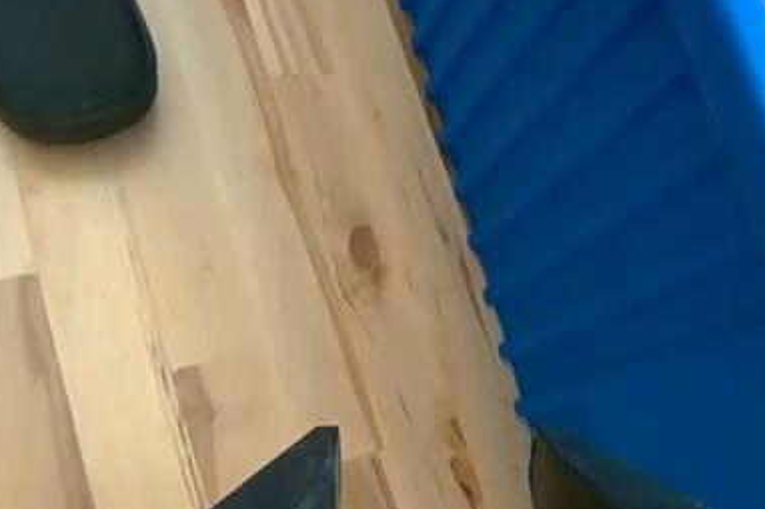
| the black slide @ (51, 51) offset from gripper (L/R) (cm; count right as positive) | -15.7 |
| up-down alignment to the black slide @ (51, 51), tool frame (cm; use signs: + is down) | -7.6 |
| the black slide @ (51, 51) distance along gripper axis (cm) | 22.2 |
